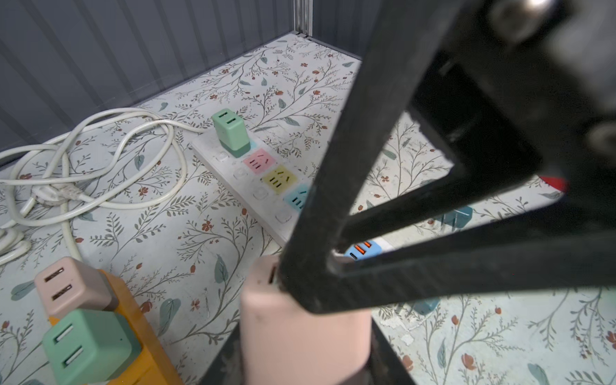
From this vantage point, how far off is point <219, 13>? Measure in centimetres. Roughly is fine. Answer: 51 centimeters
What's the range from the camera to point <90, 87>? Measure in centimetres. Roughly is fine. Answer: 41 centimeters
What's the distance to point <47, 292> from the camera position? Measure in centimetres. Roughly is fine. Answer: 17 centimeters
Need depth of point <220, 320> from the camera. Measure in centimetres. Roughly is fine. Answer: 23 centimeters
